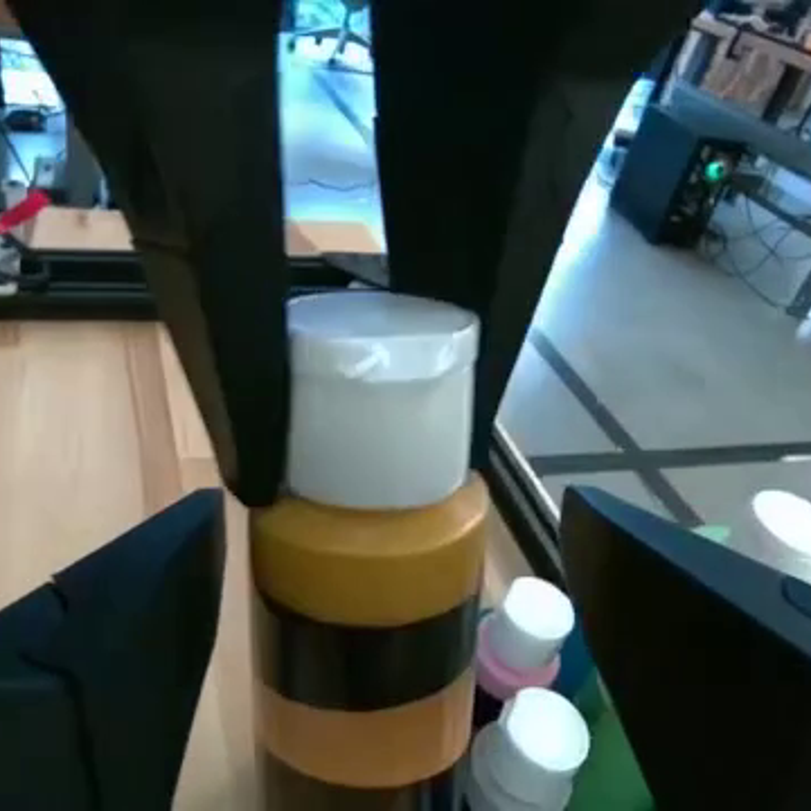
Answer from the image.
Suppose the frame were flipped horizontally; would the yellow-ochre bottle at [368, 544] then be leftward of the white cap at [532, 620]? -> no
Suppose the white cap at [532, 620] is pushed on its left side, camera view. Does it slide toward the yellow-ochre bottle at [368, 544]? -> no
